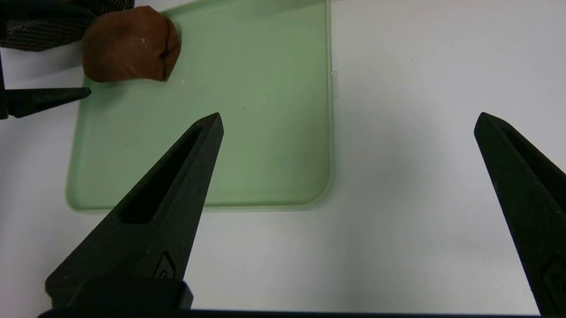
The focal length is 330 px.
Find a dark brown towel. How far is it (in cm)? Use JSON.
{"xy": [130, 40], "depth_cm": 39.2}
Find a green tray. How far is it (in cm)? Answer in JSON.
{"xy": [250, 74], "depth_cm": 38.3}
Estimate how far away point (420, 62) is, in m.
0.32
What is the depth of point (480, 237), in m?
0.26
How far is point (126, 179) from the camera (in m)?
0.42
